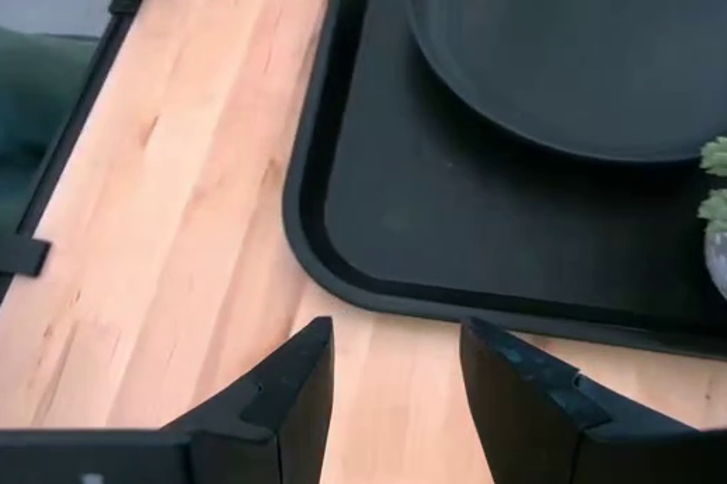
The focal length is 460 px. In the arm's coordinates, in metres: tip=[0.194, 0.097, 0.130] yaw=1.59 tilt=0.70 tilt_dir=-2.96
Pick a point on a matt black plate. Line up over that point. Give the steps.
Matt black plate: at (618, 79)
Spot straight below the gripper: (415, 378)
Offset right in the picture ~ 0.130 m
Offset up in the picture ~ 0.177 m
Picture right, in the arm's axes = (cos(yaw), sin(yaw)) = (cos(1.59), sin(1.59)) = (-0.019, 1.000)
Picture up, in the arm's axes = (-sin(yaw), cos(yaw)) = (-1.000, -0.019)
Move = offset right * picture right + offset up * picture up = 0.130 * (-0.019, 1.000) + 0.177 * (-1.000, -0.019) = (-0.179, 0.127) m
Target = tip + move = (0.194, 0.097) + (-0.179, 0.127) = (0.015, 0.224) m
Length of the move = sqrt((-0.179)**2 + 0.127**2) = 0.219 m
Lined up already (within 0.02 m)? 0.219 >= 0.02, so no
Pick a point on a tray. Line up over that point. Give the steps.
Tray: at (452, 223)
Spot straight below the gripper: (415, 378)
Offset right in the picture ~ 0.025 m
Offset up in the picture ~ 0.088 m
Picture right, in the arm's axes = (cos(yaw), sin(yaw)) = (cos(1.59), sin(1.59)) = (-0.019, 1.000)
Picture up, in the arm's axes = (-sin(yaw), cos(yaw)) = (-1.000, -0.019)
Move = offset right * picture right + offset up * picture up = 0.025 * (-0.019, 1.000) + 0.088 * (-1.000, -0.019) = (-0.088, 0.023) m
Target = tip + move = (0.194, 0.097) + (-0.088, 0.023) = (0.106, 0.120) m
Length of the move = sqrt((-0.088)**2 + 0.023**2) = 0.091 m
Lined up already (within 0.02 m)? 0.091 >= 0.02, so no
